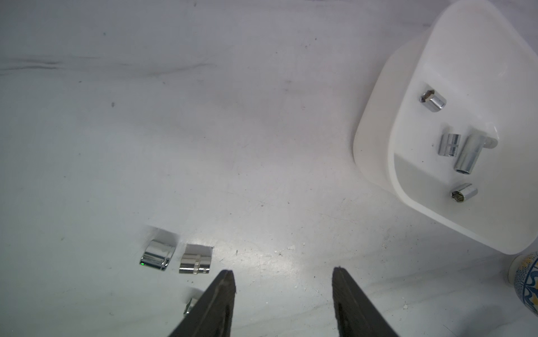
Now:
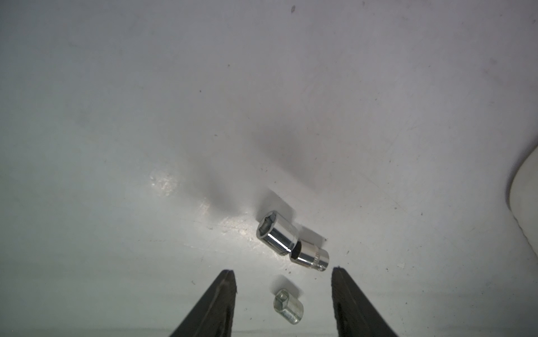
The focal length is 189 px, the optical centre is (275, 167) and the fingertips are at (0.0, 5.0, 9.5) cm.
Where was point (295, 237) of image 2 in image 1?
[169, 253]
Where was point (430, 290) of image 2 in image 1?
[332, 260]
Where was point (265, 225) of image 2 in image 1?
[144, 252]
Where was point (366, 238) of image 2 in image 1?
[248, 235]
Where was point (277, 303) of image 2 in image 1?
[185, 310]
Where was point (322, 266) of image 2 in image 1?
[204, 268]
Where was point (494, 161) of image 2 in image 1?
[331, 144]
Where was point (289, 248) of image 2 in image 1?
[164, 263]
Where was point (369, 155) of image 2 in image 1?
[218, 175]
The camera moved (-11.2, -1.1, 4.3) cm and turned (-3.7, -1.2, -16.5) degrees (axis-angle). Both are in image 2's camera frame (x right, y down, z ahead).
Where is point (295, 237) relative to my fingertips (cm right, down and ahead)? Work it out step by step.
Same point in image 1: (169, 253)
Lens distortion: small
Corrected for the turn = (169, 253) rotated by (3.7, 1.2, 16.5) degrees = (159, 206)
Parallax in x = 159 − 295 = -136 px
Pixels from centre = 159 − 275 = -116 px
Depth = (focal length × move right − pixels from centre × move ahead) ÷ parallax = (189 × (-11.2) − (-116) × 4.3) ÷ (-136) = (-2116.8 − (-498.8)) ÷ (-136) = -1618 ÷ (-136) = 11.9 cm
Right of the camera ≈ 1.3 cm
Down from the camera ≈ 4.1 cm
From the fingertips = (right, down, depth) − fingertips = (1.3, 4.1, 11.9) − (0.0, 5.0, 9.5) = (1.3, -0.9, 2.4) cm
Between the fingers? no
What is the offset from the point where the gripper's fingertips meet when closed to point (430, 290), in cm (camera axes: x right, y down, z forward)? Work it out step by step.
Same point in image 1: (332, 260)
Lens distortion: small
Corrected for the turn = (332, 260) rotated by (3.7, 1.2, 16.5) degrees = (308, 258)
Parallax in x = 308 − 430 = -122 px
Pixels from centre = 308 − 275 = 33 px
Depth = (focal length × move right − pixels from centre × move ahead) ÷ parallax = (189 × (-11.2) − 33 × 4.3) ÷ (-122) = (-2116.8 − 141.9) ÷ (-122) = -2258.7 ÷ (-122) = 18.5 cm
Right of the camera ≈ 15.2 cm
Down from the camera ≈ 11.3 cm
From the fingertips = (right, down, depth) − fingertips = (15.2, 11.3, 18.5) − (0.0, 5.0, 9.5) = (15.2, 6.3, 9.0) cm
Between the fingers? no
